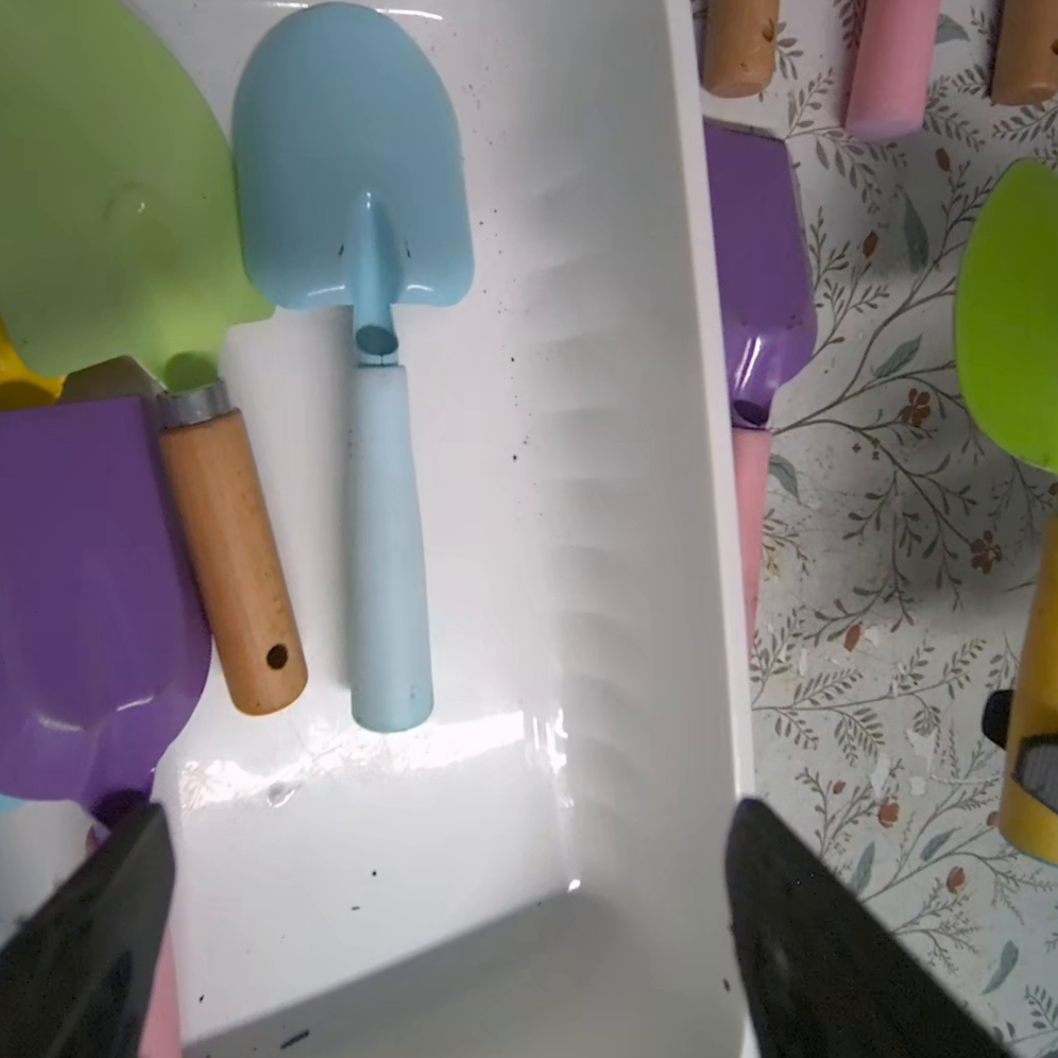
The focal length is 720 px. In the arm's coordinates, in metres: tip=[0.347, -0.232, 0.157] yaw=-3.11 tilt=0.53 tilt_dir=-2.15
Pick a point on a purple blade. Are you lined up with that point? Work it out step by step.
Purple blade: pixel (53, 596)
Where the gripper would land: (309, 591)
Offset right in the picture ~ -0.064 m
Offset up in the picture ~ 0.013 m
Picture right, in the arm's axes = (cos(yaw), sin(yaw)) = (cos(-3.11), sin(-3.11)) = (-1.000, -0.032)
Picture up, in the arm's axes = (-sin(yaw), cos(yaw)) = (0.032, -1.000)
Move = offset right * picture right + offset up * picture up = -0.064 * (-1.000, -0.032) + 0.013 * (0.032, -1.000) = (0.064, -0.011) m
Goal = tip + move = (0.347, -0.232) + (0.064, -0.011) = (0.411, -0.243) m
Distance to move = sqrt(0.064**2 + (-0.011)**2) = 0.065 m
Lined up (within 0.02 m)? 0.065 >= 0.02, so no
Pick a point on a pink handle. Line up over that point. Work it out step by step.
Pink handle: pixel (903, 12)
Where the gripper would land: (309, 591)
Offset right in the picture ~ 0.209 m
Offset up in the picture ~ 0.183 m
Picture right, in the arm's axes = (cos(yaw), sin(yaw)) = (cos(-3.11), sin(-3.11)) = (-1.000, -0.032)
Picture up, in the arm's axes = (-sin(yaw), cos(yaw)) = (0.032, -1.000)
Move = offset right * picture right + offset up * picture up = 0.209 * (-1.000, -0.032) + 0.183 * (0.032, -1.000) = (-0.203, -0.190) m
Goal = tip + move = (0.347, -0.232) + (-0.203, -0.190) = (0.144, -0.422) m
Distance to move = sqrt((-0.203)**2 + (-0.190)**2) = 0.278 m
Lined up to begin with (within 0.02 m)? 0.278 >= 0.02, so no
